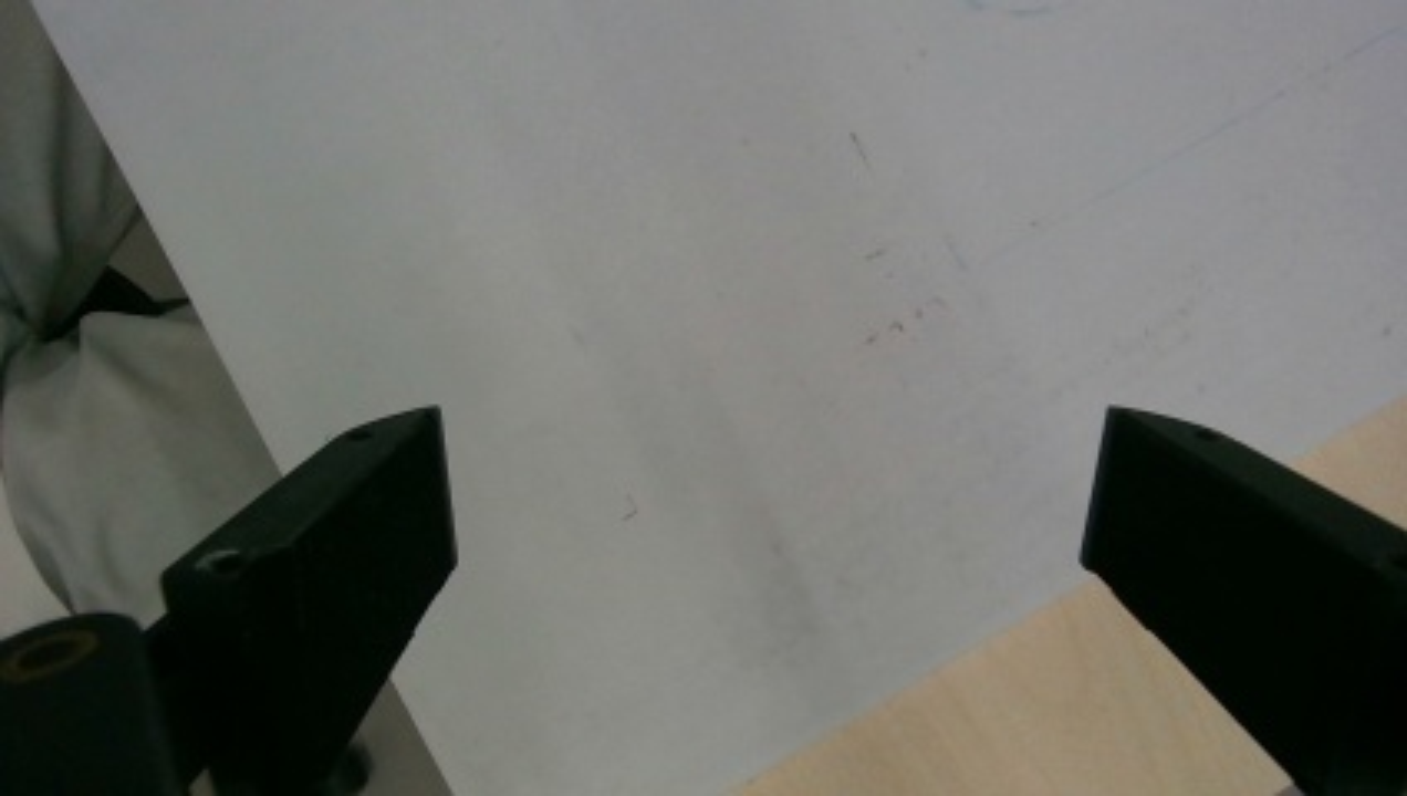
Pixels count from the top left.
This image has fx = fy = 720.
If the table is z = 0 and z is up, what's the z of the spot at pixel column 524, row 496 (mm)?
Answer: 0 mm
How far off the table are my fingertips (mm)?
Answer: 147 mm
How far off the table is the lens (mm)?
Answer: 259 mm
